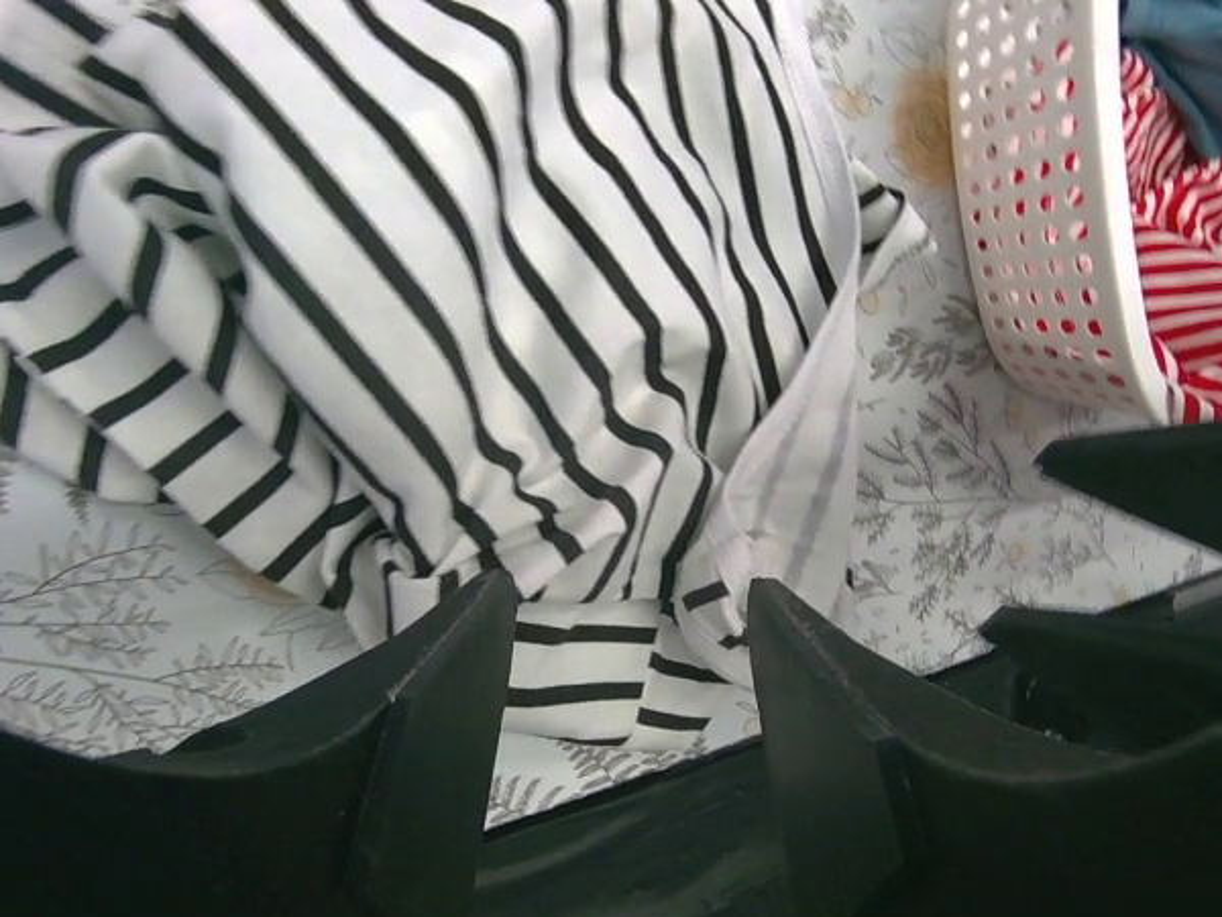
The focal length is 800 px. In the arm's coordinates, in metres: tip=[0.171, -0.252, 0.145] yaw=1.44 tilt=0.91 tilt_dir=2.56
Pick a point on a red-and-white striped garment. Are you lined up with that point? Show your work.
Red-and-white striped garment: pixel (1218, 223)
Going straight down, the gripper lands at: (521, 551)
Gap right in the picture: about 0.323 m
Gap up in the picture: about 0.119 m
Picture right, in the arm's axes = (cos(yaw), sin(yaw)) = (cos(1.44), sin(1.44)) = (0.130, 0.991)
Picture up, in the arm's axes = (-sin(yaw), cos(yaw)) = (-0.991, 0.130)
Move = gap right * picture right + gap up * picture up = 0.323 * (0.130, 0.991) + 0.119 * (-0.991, 0.130) = (-0.076, 0.336) m
Target = tip + move = (0.171, -0.252) + (-0.076, 0.336) = (0.095, 0.084) m
Length of the move = sqrt((-0.076)^2 + 0.336^2) = 0.344 m
Lined up (within 0.02 m)? 0.344 >= 0.02, so no
